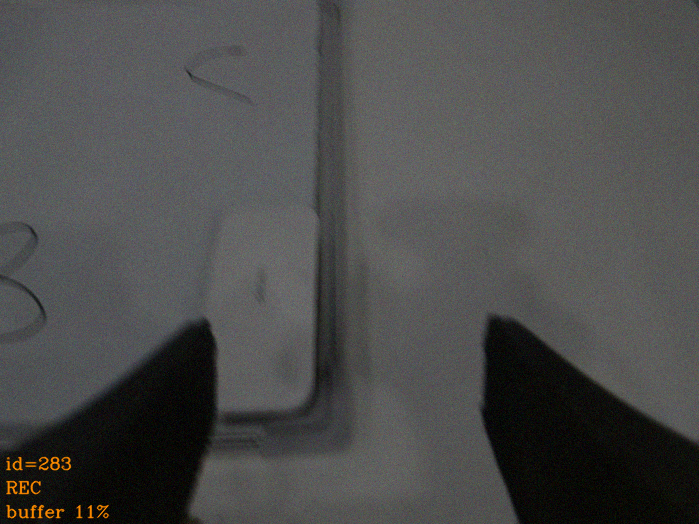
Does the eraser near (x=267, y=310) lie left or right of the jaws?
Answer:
Left
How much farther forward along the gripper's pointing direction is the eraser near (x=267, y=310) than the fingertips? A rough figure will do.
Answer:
Approximately 15 cm
